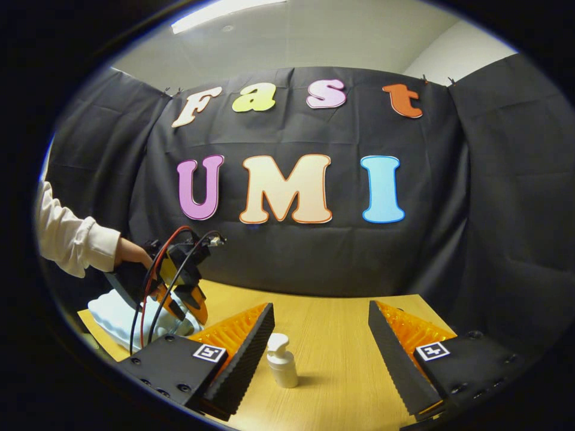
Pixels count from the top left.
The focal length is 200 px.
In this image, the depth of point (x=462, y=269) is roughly 569 mm.
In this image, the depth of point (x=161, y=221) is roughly 872 mm.
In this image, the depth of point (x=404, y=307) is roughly 522 mm.
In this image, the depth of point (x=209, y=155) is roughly 820 mm.
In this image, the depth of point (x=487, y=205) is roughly 474 mm.
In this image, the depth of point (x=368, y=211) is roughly 671 mm.
